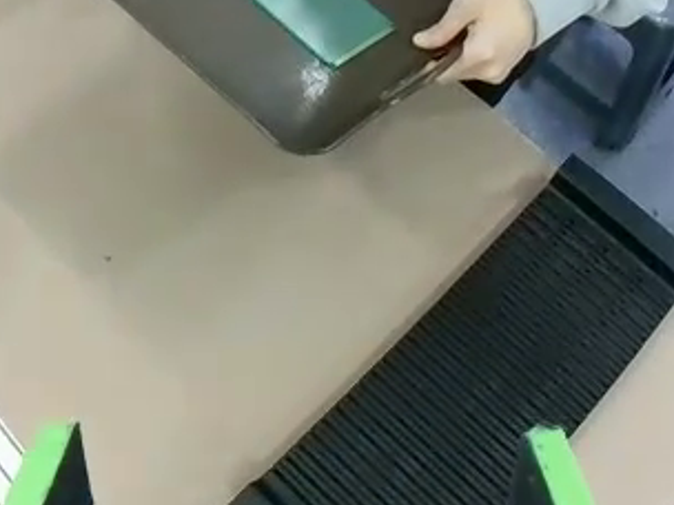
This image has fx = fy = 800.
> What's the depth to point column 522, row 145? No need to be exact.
approximately 84 centimetres
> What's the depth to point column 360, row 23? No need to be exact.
approximately 67 centimetres
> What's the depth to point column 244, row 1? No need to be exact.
approximately 67 centimetres
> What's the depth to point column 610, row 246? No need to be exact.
approximately 77 centimetres
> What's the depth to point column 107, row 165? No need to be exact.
approximately 81 centimetres
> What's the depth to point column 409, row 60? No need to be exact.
approximately 65 centimetres
